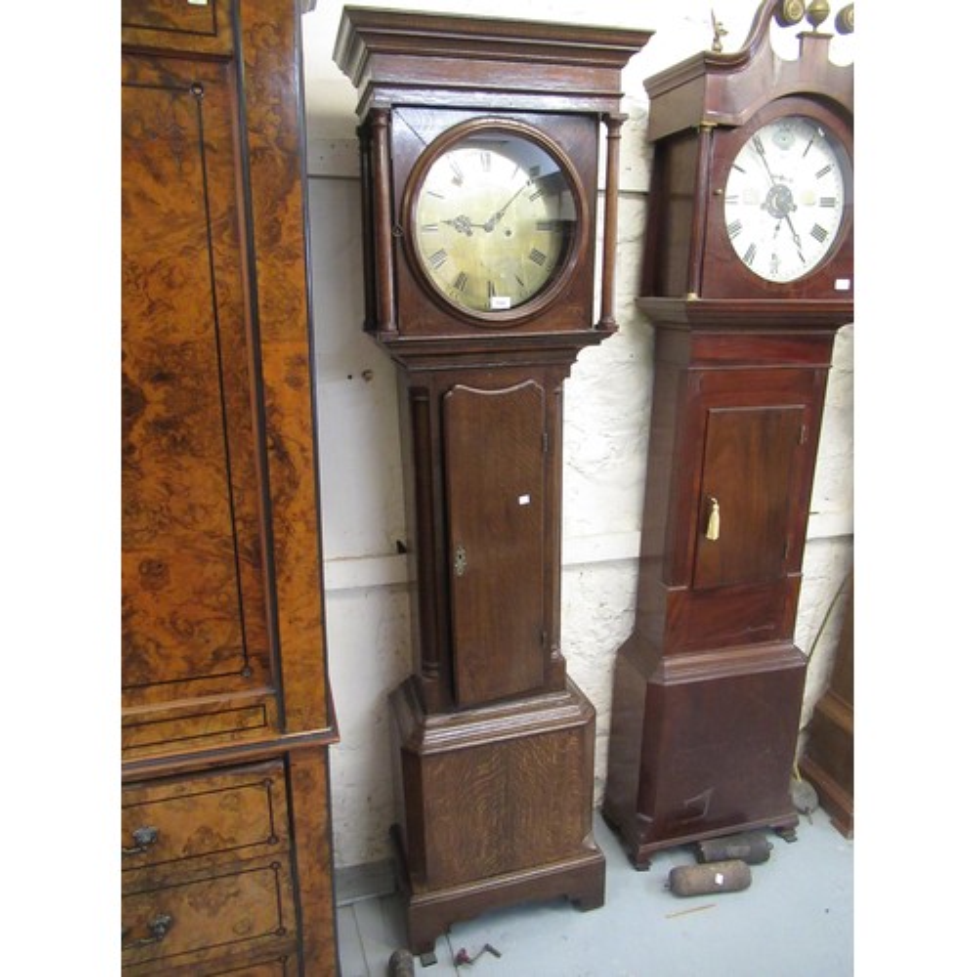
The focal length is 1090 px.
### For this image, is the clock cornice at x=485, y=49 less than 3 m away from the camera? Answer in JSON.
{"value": true}

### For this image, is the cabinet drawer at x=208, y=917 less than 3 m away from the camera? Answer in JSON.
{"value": true}

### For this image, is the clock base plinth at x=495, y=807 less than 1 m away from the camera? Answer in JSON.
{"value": false}

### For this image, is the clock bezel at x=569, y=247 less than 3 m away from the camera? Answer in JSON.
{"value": true}

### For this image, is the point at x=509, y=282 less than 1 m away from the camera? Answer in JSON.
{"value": false}

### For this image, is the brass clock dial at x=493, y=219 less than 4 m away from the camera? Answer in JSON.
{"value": true}

